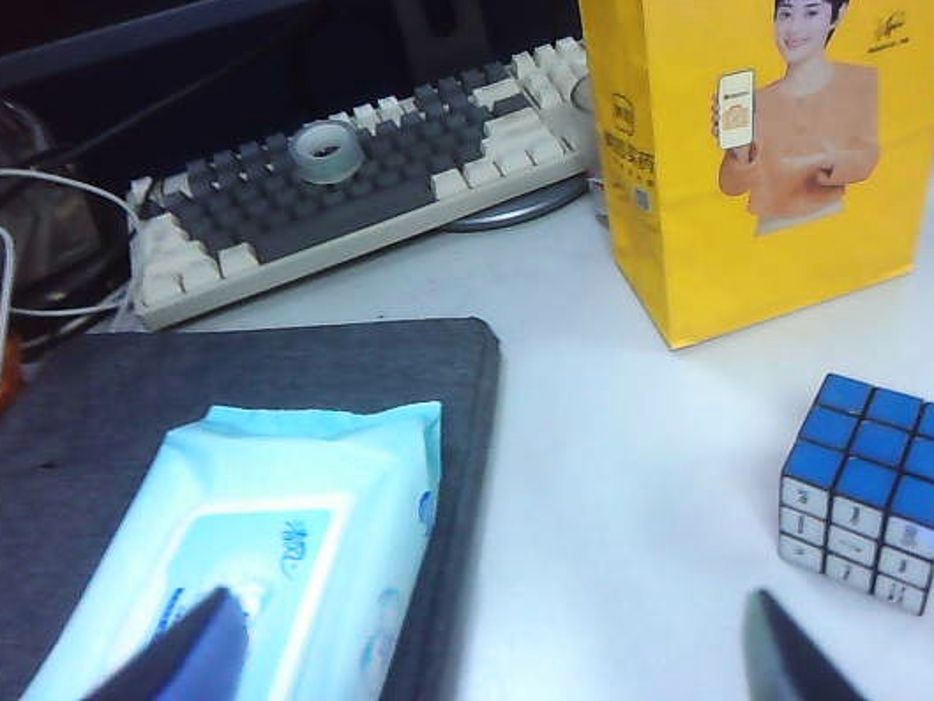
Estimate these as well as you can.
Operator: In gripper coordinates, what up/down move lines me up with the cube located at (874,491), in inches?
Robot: Down 5 inches.
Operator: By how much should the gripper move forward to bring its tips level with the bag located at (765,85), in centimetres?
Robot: About 29 centimetres.
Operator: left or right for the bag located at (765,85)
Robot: Right.
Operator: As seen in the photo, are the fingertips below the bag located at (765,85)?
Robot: Yes.
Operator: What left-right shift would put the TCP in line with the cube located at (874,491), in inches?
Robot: Right 5 inches.
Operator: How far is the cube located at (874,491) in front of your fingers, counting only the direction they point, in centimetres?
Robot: About 15 centimetres.
